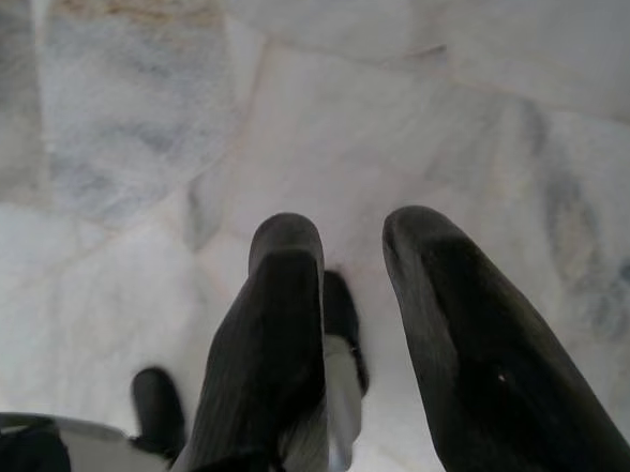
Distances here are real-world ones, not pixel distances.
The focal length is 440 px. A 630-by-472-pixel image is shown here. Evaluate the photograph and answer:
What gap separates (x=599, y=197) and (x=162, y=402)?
73.3 cm

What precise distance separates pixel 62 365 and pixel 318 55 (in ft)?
2.104

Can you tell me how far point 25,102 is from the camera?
0.704m

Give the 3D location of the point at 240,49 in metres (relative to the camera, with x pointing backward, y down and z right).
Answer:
(-0.685, -0.299, -0.119)

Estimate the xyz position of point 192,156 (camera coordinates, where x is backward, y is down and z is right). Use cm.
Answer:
(-68.1, -12.6, -19.5)

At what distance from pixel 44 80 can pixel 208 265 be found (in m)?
0.416

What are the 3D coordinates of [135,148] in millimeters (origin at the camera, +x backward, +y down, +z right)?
(-688, -141, -288)

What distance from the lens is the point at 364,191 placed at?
2.187 feet

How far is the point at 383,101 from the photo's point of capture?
0.671m

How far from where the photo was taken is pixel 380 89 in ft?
2.205

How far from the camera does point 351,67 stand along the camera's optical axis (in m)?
0.675

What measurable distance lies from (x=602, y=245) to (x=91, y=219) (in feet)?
2.610

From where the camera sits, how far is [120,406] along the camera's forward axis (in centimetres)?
68.0

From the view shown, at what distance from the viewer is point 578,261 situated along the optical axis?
65.6 cm

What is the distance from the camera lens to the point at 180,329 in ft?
2.211

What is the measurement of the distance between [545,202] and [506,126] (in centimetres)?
13.1

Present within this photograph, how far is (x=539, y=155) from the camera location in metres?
0.664

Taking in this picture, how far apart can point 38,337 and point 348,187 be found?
552mm
